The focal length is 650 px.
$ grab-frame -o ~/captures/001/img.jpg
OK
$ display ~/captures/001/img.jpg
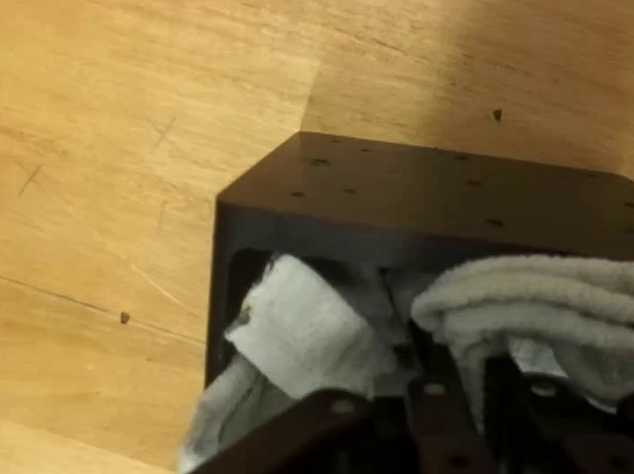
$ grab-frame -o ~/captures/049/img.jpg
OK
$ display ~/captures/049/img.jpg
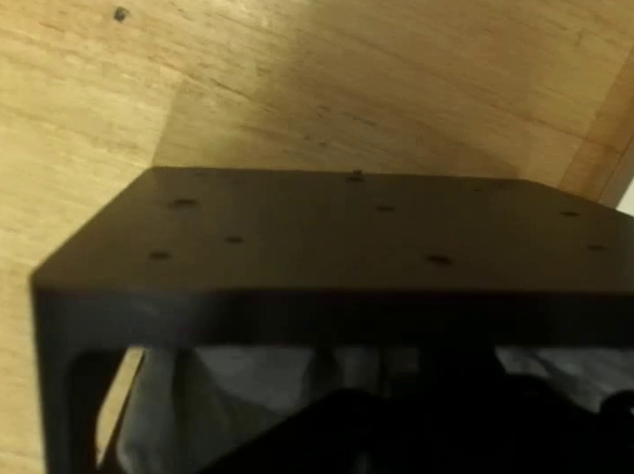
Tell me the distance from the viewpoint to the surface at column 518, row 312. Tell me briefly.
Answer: I'd say 4.0 in.
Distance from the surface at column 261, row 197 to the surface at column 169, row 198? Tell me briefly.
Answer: Just about 0.9 in.
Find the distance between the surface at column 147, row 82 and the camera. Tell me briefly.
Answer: Somewhere near 8.6 in.
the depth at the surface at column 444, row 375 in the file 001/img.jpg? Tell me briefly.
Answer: 5.2 in from the camera.
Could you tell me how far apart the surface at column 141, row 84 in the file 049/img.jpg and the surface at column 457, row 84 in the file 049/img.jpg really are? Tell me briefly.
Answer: Straight line: 4.2 in.
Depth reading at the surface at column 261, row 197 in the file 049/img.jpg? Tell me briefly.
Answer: Approximately 6.8 in.
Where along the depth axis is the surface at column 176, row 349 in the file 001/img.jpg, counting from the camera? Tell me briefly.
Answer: It's roughly 12.6 in from the lens.
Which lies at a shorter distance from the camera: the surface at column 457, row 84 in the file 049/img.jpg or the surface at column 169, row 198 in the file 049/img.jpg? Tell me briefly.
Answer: It looks like the surface at column 169, row 198 in the file 049/img.jpg is nearer.
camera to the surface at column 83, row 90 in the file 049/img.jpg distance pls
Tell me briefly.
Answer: I'd say 8.6 in.
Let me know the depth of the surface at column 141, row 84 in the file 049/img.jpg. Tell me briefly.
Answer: About 8.6 in from the camera.
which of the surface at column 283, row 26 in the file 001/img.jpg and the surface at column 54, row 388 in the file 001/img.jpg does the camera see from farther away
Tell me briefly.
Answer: The farther one is the surface at column 54, row 388 in the file 001/img.jpg.
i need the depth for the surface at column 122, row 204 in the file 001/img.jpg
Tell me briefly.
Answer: Close to 11.9 in.
